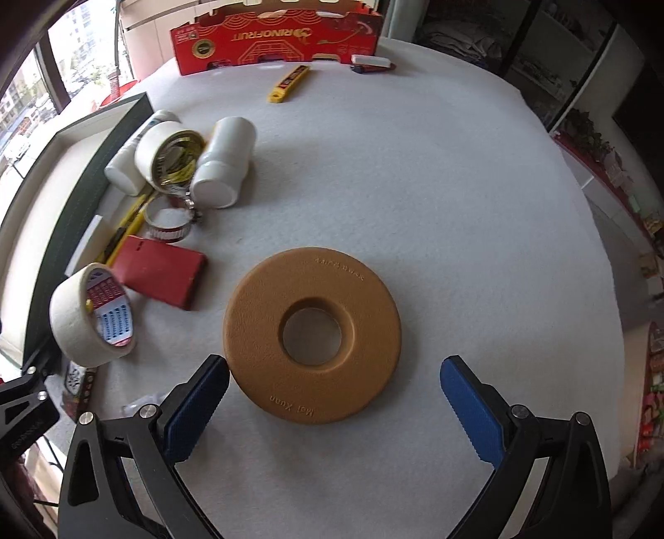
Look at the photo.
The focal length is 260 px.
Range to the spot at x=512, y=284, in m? It's 0.16 m away.
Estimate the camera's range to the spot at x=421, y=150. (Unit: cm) That's 20 cm.
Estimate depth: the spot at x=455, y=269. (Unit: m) That's 0.16 m.
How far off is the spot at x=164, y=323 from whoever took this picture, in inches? The spot at x=164, y=323 sits about 5 in away.
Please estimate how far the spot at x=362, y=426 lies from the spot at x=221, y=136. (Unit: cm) I'd say 19 cm.
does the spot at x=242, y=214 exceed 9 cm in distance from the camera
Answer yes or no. yes
